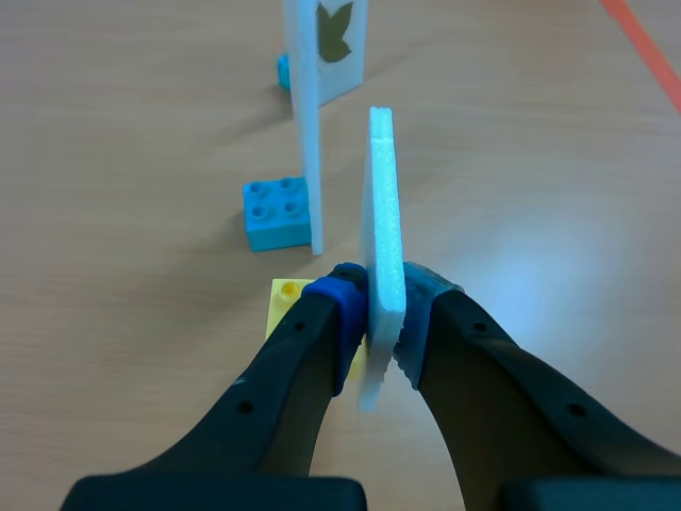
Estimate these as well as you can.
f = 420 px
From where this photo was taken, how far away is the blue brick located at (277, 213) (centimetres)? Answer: 20.4 centimetres.
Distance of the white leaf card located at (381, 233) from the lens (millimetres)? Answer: 95 millimetres.
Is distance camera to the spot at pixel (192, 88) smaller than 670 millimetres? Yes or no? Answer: Yes.
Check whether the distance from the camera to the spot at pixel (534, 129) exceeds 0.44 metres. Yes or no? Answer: No.
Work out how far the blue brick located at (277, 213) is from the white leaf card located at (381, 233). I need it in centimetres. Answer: 11.7 centimetres.
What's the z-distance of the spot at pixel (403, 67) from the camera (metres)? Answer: 0.309 metres.
